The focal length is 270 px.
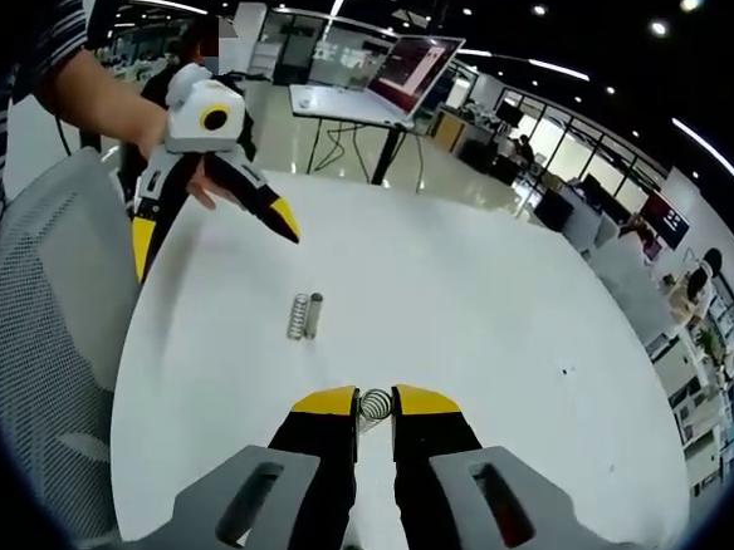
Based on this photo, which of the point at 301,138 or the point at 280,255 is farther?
the point at 301,138

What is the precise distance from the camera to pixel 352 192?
52.8 centimetres

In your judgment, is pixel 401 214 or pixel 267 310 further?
pixel 401 214

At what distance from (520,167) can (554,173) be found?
2.693 feet

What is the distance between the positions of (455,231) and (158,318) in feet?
1.771

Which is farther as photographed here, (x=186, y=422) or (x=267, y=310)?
(x=267, y=310)

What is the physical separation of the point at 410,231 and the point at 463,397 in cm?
30.9

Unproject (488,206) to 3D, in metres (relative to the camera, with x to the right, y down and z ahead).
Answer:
(1.600, -0.902, 3.181)

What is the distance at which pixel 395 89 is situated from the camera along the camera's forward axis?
22.14 inches

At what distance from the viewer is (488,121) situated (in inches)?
159.81

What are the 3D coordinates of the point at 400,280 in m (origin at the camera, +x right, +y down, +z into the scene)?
(0.047, 0.008, 0.373)

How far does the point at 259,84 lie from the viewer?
5.271 ft

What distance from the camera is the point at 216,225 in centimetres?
34.3

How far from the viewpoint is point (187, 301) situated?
0.244 meters

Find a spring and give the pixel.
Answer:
(376, 403)

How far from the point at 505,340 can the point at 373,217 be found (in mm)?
307

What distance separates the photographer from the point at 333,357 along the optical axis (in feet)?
0.848

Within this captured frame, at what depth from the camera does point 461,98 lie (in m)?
4.473
